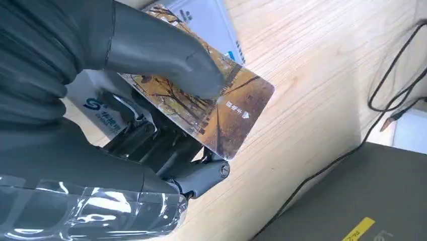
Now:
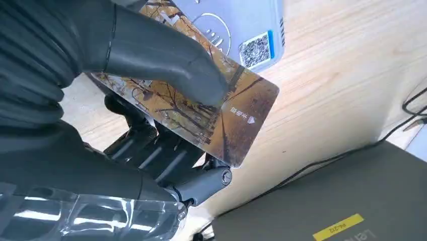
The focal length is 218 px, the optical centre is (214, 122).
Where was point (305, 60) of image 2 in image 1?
[264, 67]
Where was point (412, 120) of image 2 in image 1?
[383, 117]
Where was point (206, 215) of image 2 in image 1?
out of view
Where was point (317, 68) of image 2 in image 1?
[277, 74]
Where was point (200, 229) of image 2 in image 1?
out of view
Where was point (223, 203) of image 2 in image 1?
out of view
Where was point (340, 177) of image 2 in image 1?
[338, 186]
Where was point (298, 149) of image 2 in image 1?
[287, 164]
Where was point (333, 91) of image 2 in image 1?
[299, 95]
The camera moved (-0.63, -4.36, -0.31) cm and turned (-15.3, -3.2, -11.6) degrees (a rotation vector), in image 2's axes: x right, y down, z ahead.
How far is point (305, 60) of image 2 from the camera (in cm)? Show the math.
Same point in image 1: (264, 67)
Lens distortion: small
Corrected for the turn = (264, 67) rotated by (15.3, 3.2, 11.6) degrees = (301, 12)
Parallax in y = 12 - 60 = -48 px
Pixels from centre = 12 - 122 = -110 px
Depth = (focal length × move down - pixels from centre × move ahead) / parallax = (218 × (-4.36) - (-110) × (-0.31)) / (-48) = (-950.48 - 34.1) / (-48) = -984.58 / (-48) = 20.5 cm
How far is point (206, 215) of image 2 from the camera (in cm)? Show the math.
Same point in image 1: out of view, so can't triangulate
Estimated depth ≈ 38.5 cm
